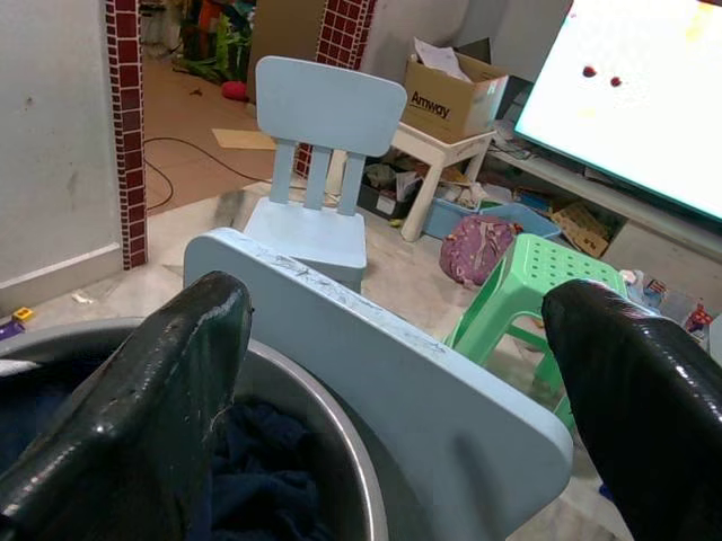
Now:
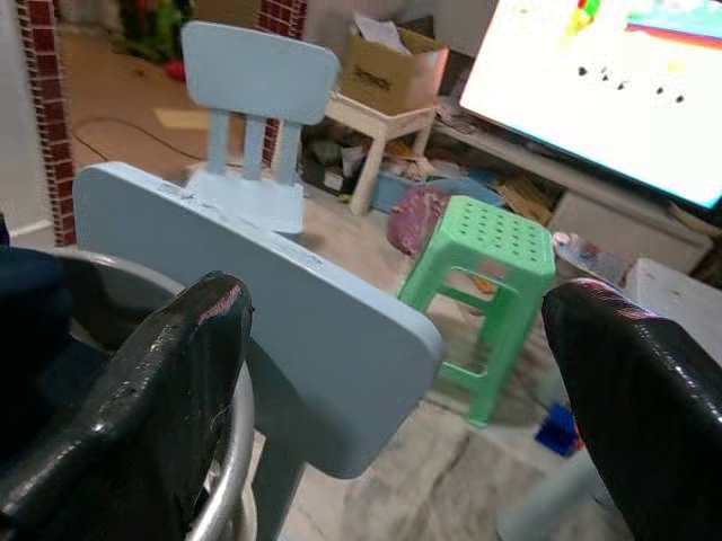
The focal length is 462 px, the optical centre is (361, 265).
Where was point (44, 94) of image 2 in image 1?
[124, 125]
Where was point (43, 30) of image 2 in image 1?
[129, 67]
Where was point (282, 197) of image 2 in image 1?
[344, 229]
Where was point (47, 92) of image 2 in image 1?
[128, 124]
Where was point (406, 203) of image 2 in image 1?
[461, 232]
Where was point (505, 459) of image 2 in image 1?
[569, 512]
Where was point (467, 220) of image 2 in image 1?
[537, 262]
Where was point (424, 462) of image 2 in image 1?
hidden
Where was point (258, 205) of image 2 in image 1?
[322, 237]
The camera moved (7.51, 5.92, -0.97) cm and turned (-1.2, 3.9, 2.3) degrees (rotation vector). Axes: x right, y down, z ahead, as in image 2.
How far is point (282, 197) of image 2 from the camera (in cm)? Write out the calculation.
In image 1: (344, 229)
Lens distortion: small
With the camera's turn undone = (344, 229) rotated by (1.2, -3.9, -2.3) degrees = (311, 220)
Disparity in x = 311 - 282 = 29 px
Pixels from centre = 311 - 361 = -50 px
Depth = (focal length × move right - pixels from centre × move ahead) / disparity = (462 × 7.51 - (-50) × (-0.97)) / 29 = (3469.62 - 48.5) / 29 = 3421.12 / 29 = 118.0 cm
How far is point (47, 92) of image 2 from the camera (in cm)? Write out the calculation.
In image 1: (128, 124)
Lens distortion: small
With the camera's turn undone = (128, 124) rotated by (1.2, -3.9, -2.3) degrees = (79, 118)
Disparity in x = 79 - 47 = 32 px
Pixels from centre = 79 - 361 = -282 px
Depth = (focal length × move right - pixels from centre × move ahead) / disparity = (462 × 7.51 - (-282) × (-0.97)) / 32 = (3469.62 - 273.54) / 32 = 3196.08 / 32 = 99.9 cm
